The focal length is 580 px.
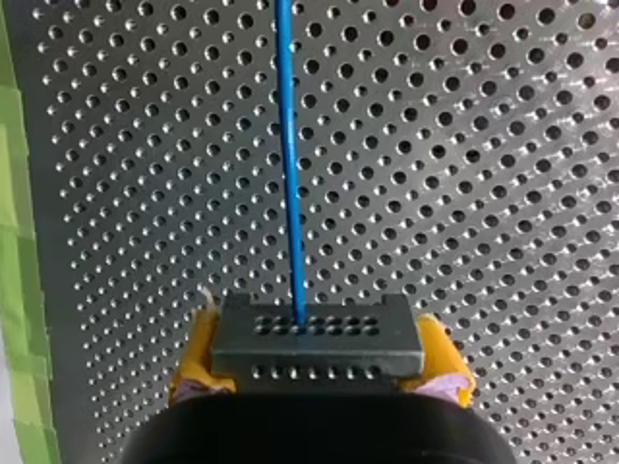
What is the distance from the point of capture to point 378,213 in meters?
0.377

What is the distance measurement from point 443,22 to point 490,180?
0.315ft

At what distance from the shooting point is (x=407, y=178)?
14.23 inches

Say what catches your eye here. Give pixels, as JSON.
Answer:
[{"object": "connector", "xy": [318, 335]}, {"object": "blue cable", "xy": [287, 145]}]

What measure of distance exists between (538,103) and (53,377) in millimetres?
447

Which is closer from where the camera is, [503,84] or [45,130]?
[503,84]

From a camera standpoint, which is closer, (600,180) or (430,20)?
(430,20)

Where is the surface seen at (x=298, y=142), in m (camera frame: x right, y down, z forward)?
(-0.007, -0.056, 0.362)

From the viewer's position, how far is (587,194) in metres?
0.345

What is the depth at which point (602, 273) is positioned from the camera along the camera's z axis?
366mm

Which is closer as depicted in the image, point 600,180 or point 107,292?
point 600,180

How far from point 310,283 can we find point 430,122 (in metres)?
0.143

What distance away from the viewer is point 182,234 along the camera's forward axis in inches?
16.27

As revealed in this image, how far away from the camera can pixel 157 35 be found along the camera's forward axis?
34.9 centimetres

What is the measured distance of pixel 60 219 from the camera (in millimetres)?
428

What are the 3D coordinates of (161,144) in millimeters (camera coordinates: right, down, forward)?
(-97, -57, 382)

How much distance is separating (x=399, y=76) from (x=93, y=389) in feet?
1.230

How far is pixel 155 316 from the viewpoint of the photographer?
0.455m
